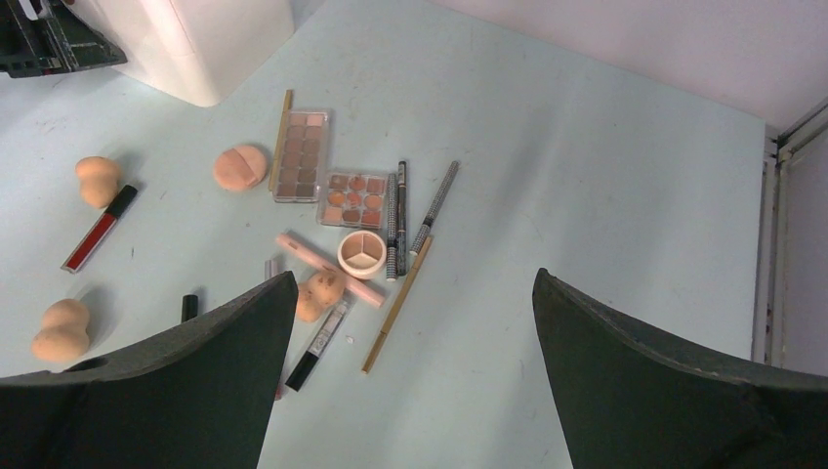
the makeup near <122, 200> along-axis offset from the jaw tips	0.227 m
the pencil near <427, 244> along-axis offset from the jaw tips	0.191 m
the round compact near <360, 253> along-axis offset from the jaw tips	0.172 m
the round compact near <360, 253> left or right of hand	left
the makeup near <122, 200> sideways distance from gripper	left: 0.312 m
